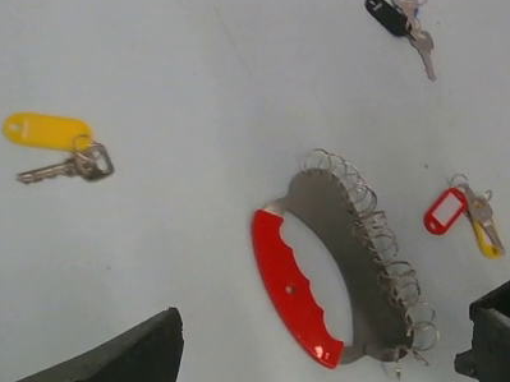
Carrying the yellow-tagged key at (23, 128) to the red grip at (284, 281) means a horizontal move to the right in the frame.
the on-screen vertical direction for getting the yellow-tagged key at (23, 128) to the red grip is down
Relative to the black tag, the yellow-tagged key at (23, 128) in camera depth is closer.
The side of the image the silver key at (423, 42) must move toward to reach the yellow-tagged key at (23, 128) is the left.
